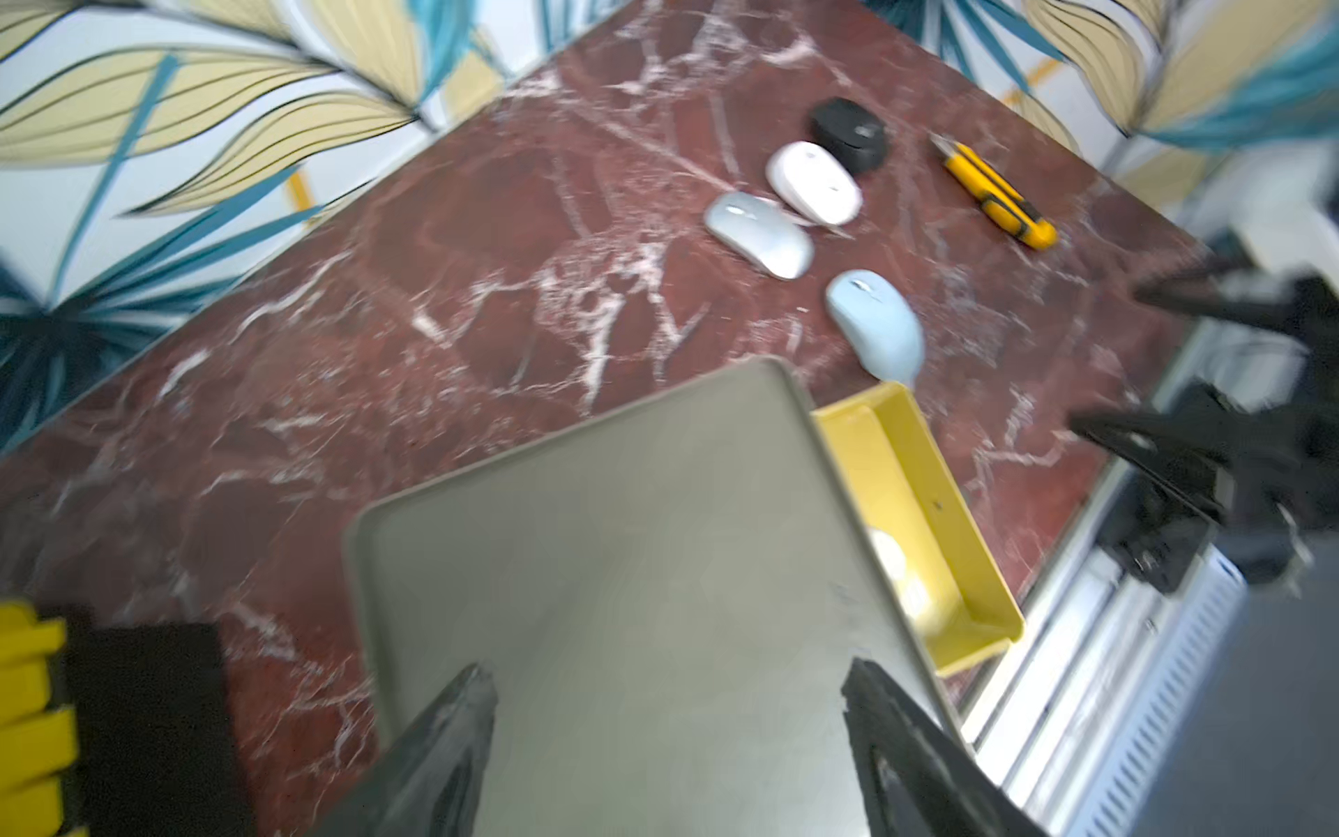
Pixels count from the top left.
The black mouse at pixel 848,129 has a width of 60 mm.
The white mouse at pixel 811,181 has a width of 65 mm.
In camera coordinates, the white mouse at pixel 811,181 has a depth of 482 mm.
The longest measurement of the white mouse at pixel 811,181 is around 101 mm.
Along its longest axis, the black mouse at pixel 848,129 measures 93 mm.
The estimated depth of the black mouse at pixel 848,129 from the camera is 504 mm.
